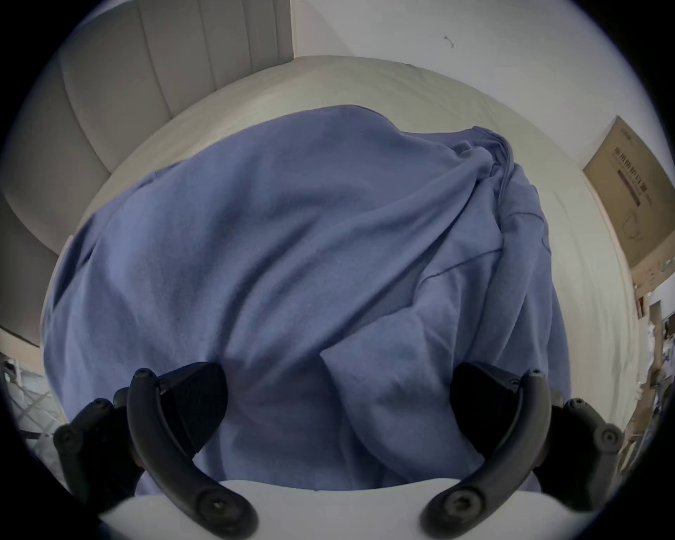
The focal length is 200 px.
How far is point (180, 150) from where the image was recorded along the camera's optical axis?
154 millimetres

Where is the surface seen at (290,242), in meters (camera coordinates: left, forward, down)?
(0.021, 0.089, -0.013)

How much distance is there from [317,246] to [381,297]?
0.036 meters

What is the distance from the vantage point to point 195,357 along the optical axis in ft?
0.244

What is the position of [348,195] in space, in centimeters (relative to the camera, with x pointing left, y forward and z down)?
(-0.5, 9.6, -3.8)

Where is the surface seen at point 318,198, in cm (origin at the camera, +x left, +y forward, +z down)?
(0.9, 9.4, -3.5)

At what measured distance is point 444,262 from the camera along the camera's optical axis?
0.297ft

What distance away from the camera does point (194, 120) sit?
0.635 feet

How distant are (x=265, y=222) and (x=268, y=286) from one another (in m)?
0.031

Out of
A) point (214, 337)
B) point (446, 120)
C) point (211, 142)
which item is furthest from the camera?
point (446, 120)

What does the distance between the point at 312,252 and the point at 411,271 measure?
4.8 cm

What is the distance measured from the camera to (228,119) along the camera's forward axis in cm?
17.7

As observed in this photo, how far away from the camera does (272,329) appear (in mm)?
80

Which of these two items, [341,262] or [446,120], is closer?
[341,262]

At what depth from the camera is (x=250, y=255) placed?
3.35 inches

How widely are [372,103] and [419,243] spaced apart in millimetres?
216

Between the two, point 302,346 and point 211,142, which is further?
point 211,142

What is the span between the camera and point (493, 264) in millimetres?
93

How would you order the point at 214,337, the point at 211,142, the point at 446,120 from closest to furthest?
the point at 214,337 → the point at 211,142 → the point at 446,120

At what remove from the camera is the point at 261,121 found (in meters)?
0.165

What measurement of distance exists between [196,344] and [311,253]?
0.233ft

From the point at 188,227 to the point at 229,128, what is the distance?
163mm

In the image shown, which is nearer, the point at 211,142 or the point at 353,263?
the point at 353,263
